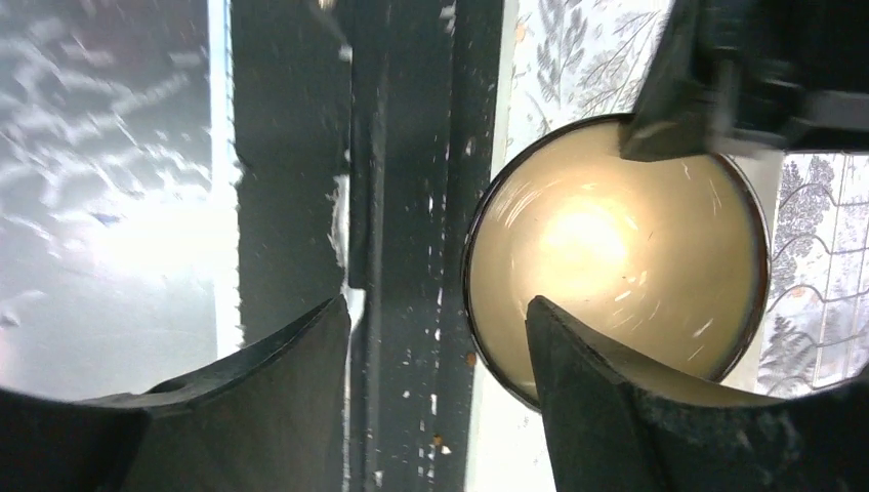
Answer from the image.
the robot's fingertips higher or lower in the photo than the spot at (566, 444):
higher
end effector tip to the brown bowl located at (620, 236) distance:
4.1 inches
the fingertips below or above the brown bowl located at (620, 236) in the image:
below
